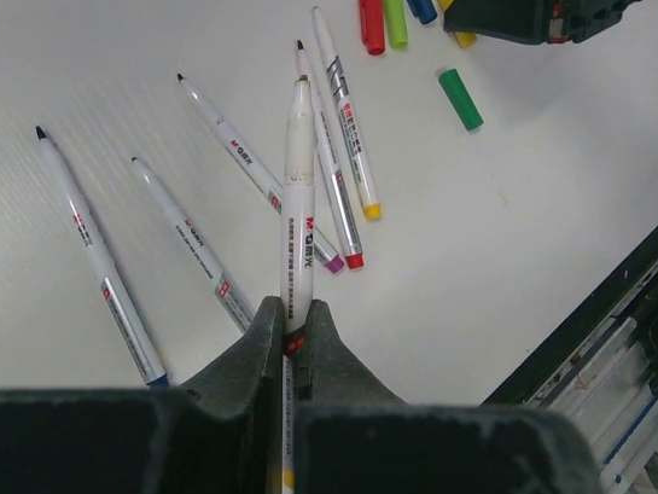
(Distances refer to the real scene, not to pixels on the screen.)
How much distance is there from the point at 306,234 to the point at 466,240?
192 mm

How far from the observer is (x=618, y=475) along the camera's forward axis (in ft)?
0.10

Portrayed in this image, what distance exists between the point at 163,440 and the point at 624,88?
46.4 cm

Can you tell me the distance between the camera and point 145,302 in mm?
224

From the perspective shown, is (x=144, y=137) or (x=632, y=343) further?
(x=632, y=343)

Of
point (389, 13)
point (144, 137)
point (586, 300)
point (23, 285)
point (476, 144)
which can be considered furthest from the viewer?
point (586, 300)

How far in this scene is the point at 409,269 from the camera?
0.940 ft

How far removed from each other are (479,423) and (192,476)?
0.03 meters

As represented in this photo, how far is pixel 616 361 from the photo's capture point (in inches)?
13.85

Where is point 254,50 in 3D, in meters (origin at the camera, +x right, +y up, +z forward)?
(-0.042, 0.110, 0.264)

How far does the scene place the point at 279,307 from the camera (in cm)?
14.0

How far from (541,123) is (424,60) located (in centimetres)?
10.5

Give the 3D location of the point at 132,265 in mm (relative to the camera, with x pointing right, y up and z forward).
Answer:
(-94, -9, 223)

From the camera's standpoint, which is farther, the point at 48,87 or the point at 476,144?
the point at 476,144

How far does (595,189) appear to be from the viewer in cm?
36.5

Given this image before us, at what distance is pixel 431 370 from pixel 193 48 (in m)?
0.23

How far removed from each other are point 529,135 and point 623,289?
0.14 metres

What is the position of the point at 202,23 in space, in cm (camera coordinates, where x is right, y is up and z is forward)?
(-6.8, 12.0, 25.4)

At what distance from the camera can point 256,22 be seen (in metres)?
0.27

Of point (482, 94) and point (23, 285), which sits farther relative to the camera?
point (482, 94)

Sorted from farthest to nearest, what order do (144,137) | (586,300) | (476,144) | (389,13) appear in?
(586,300) → (476,144) → (389,13) → (144,137)

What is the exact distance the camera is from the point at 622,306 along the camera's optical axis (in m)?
0.37

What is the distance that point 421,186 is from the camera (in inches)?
11.73
